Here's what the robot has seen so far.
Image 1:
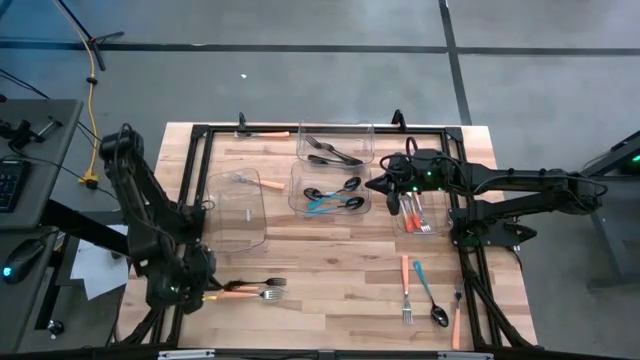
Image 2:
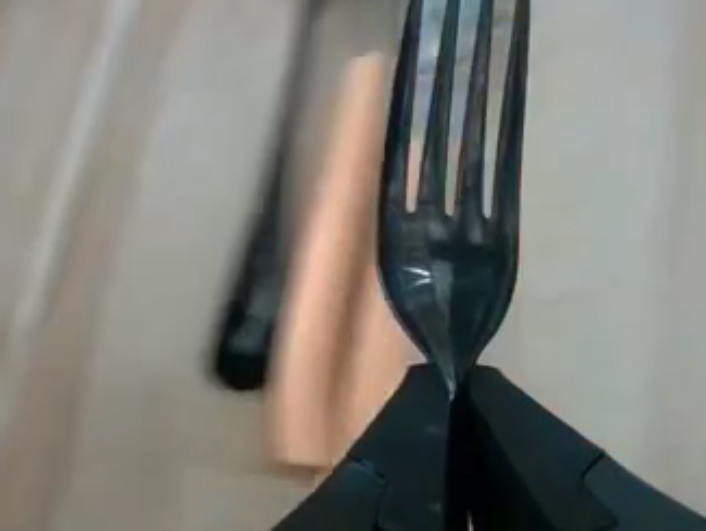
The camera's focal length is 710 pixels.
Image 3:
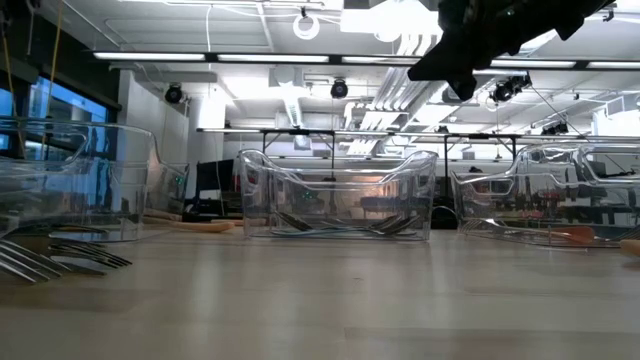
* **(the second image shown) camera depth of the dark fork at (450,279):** 4 inches
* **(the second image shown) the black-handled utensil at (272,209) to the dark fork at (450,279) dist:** 4 inches
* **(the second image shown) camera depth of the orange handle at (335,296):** 7 inches
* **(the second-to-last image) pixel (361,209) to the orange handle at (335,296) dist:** 1 inch
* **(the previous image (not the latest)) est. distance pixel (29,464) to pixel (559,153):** 7 inches
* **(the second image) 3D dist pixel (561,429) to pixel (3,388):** 5 inches
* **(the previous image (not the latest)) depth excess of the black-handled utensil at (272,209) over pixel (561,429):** 5 inches
